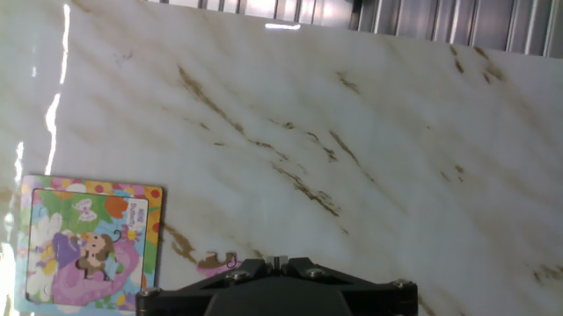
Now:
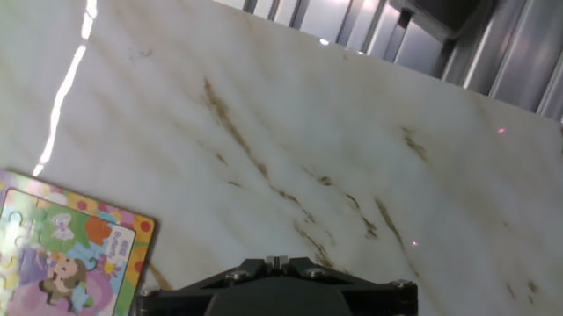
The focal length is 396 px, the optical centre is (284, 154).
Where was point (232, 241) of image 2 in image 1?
[227, 190]
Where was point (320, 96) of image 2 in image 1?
[271, 62]
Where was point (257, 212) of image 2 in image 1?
[242, 163]
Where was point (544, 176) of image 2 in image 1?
[449, 86]
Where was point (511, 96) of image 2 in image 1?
[410, 28]
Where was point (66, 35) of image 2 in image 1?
[58, 55]
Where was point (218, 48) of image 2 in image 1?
[184, 41]
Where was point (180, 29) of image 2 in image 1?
[150, 31]
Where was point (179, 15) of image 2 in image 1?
[147, 21]
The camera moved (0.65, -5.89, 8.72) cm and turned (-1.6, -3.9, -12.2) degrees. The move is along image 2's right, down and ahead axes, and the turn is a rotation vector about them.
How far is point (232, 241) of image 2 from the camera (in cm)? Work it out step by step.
Same point in image 1: (227, 190)
Lens distortion: small
With the camera's turn undone = (227, 190) rotated by (1.6, 3.9, 12.2) degrees = (249, 169)
Disparity in y = 169 - 241 = -72 px
Pixels from centre = 169 - 154 = 15 px
Depth = (focal length × move down - pixels from centre × move ahead) / disparity = (396 × (-5.89) - 15 × 8.72) / (-72) = (-2332.44 - 130.8) / (-72) = -2463.24 / (-72) = 34.2 cm
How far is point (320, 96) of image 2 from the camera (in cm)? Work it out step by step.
Same point in image 1: (271, 62)
Lens distortion: small
With the camera's turn undone = (271, 62) rotated by (1.6, 3.9, 12.2) degrees = (319, 52)
Disparity in y = 52 - 96 = -44 px
Pixels from centre = 52 - 154 = -102 px
Depth = (focal length × move down - pixels from centre × move ahead) / disparity = (396 × (-5.89) - (-102) × 8.72) / (-44) = (-2332.44 - (-889.44)) / (-44) = -1443 / (-44) = 32.8 cm
